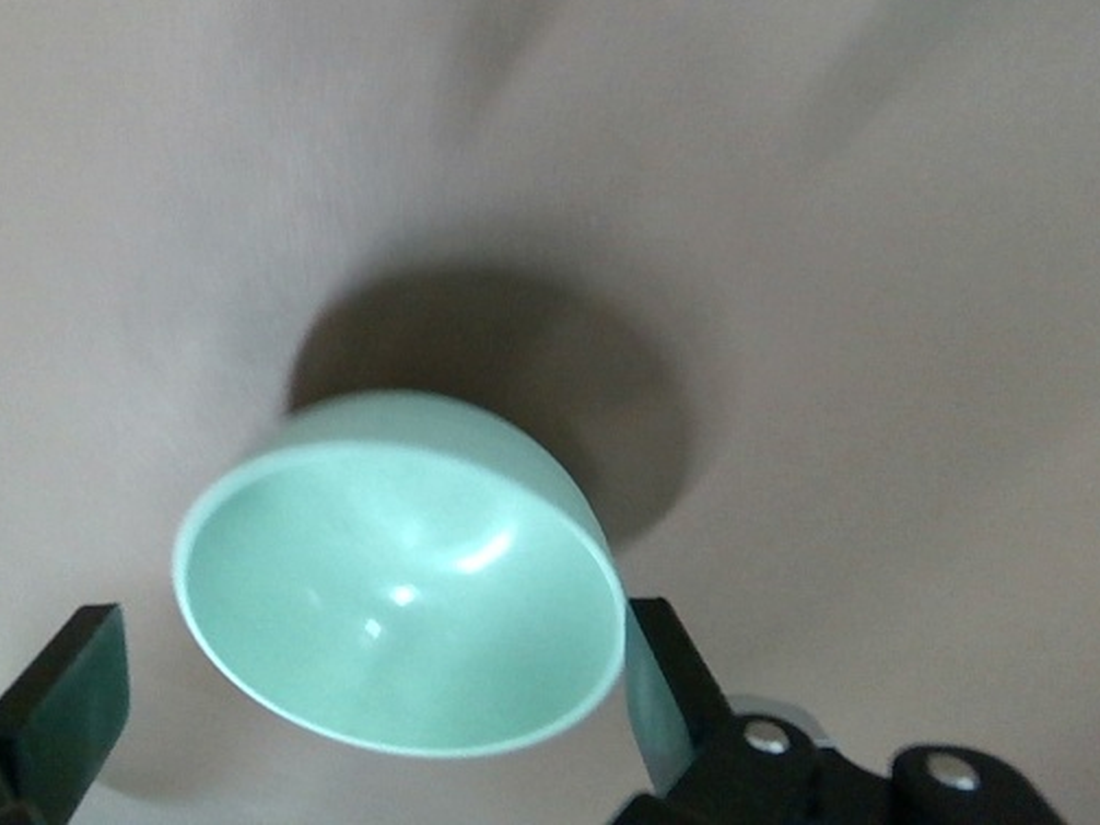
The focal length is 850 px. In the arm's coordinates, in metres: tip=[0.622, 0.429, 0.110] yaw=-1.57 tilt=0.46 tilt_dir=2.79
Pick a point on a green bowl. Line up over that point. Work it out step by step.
Green bowl: pixel (394, 574)
Where the gripper would land: (455, 317)
Error right in the image ≈ -0.017 m
Error up in the image ≈ -0.087 m
Image right, in the arm's axes = (cos(yaw), sin(yaw)) = (cos(-1.57), sin(-1.57)) = (0.001, -1.000)
Image up, in the arm's axes = (-sin(yaw), cos(yaw)) = (1.000, 0.001)
Move = error right × image right + error up × image up = -0.017 × (0.001, -1.000) + (-0.087) × (1.000, 0.001) = (-0.087, 0.017) m
New position = tip + move = (0.622, 0.429) + (-0.087, 0.017) = (0.535, 0.446) m
Length of the move = √((-0.087)² + 0.017²) = 0.089 m
Lined up to begin with (within 0.02 m)? 0.089 ≥ 0.02, so no
